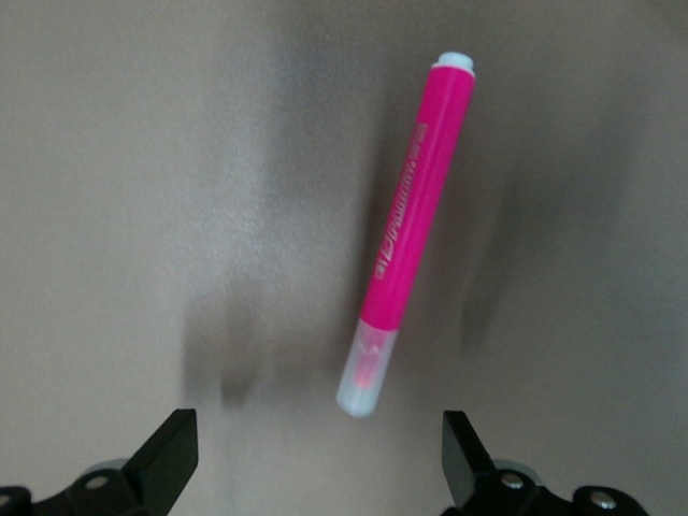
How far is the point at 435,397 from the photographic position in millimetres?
163

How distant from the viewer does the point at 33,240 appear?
0.156 metres

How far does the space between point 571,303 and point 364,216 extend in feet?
0.276

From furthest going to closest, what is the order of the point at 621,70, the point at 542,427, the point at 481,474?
1. the point at 542,427
2. the point at 621,70
3. the point at 481,474

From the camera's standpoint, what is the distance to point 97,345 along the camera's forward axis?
0.535 feet

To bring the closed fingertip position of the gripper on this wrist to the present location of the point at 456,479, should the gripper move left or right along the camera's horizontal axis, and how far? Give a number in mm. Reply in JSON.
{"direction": "right", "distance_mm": 44}

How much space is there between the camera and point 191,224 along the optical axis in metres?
0.154

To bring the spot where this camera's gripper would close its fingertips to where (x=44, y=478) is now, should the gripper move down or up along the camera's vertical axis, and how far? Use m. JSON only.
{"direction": "down", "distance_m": 0.029}

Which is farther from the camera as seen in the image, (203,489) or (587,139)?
(203,489)

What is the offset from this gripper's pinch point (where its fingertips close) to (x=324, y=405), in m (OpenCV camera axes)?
(0.001, -0.005, 0.001)

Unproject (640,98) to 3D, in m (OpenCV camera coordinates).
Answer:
(0.101, -0.057, 0.143)

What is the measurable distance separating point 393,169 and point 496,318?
0.223 feet

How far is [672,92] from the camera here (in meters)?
0.142

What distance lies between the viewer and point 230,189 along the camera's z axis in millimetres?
151

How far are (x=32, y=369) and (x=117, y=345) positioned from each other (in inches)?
1.47

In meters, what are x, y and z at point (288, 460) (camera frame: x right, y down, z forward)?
(-0.024, 0.081, 0.170)

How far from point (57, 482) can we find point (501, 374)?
18.9 cm

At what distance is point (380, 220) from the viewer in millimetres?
152

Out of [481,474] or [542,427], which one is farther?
[542,427]

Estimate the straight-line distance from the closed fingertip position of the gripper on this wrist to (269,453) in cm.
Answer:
2.7

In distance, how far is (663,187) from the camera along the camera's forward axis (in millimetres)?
147

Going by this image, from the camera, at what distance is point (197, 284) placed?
6.22 inches

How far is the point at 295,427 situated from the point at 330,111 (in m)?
0.122

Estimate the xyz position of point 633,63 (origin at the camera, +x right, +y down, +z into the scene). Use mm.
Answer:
(98, -68, 141)

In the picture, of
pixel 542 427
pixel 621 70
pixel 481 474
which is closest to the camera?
pixel 481 474

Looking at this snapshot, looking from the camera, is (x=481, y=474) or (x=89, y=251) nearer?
(x=481, y=474)

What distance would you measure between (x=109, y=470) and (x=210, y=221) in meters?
0.084
